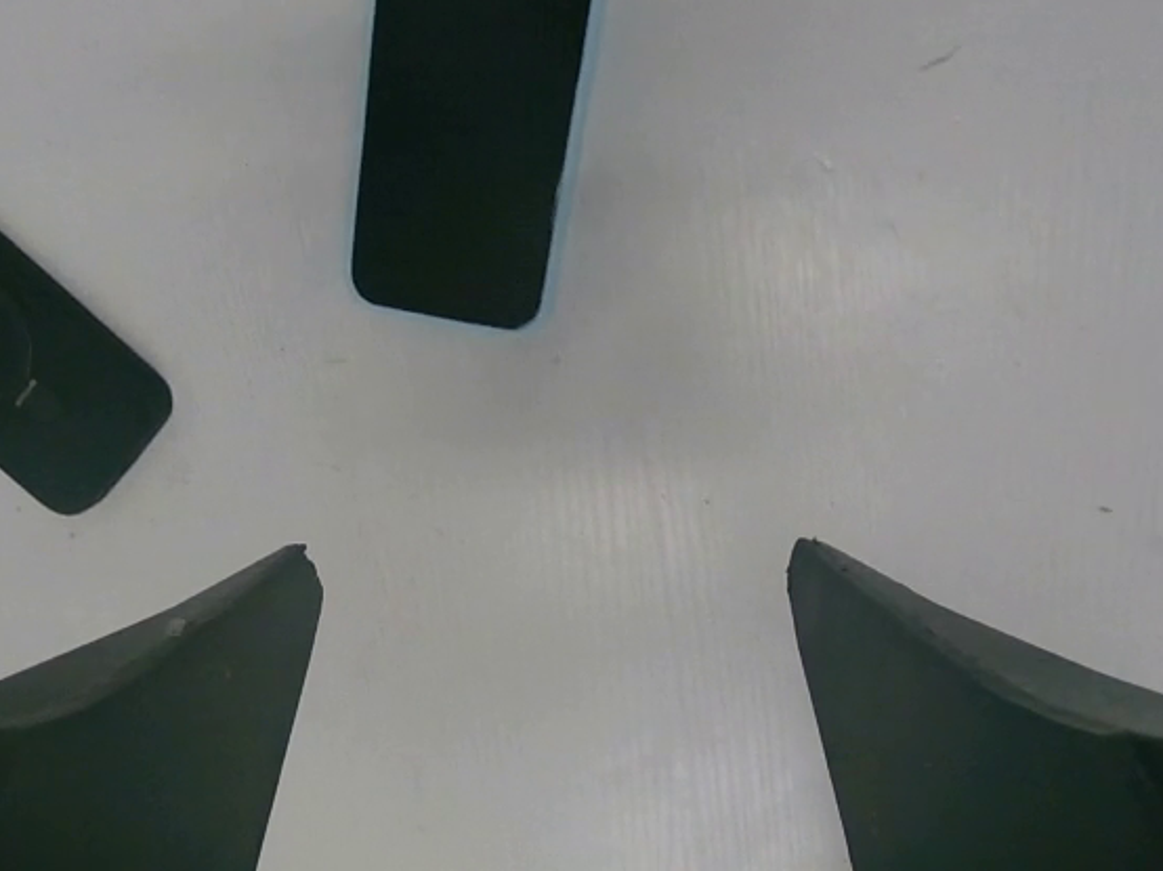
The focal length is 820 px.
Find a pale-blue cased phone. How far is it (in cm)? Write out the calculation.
Pixel: (469, 126)
Opposite edges: (366, 108), (567, 141)
Span in the image = √((567 − 366)² + (141 − 108)²) = 204 px
True span ≈ 6.8 cm
Distance = focal length × true span ÷ span in the image = 820 × 6.8 ÷ 204 = 27.3 cm
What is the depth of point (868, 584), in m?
0.118
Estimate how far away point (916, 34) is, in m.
0.260
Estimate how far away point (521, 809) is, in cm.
36.7
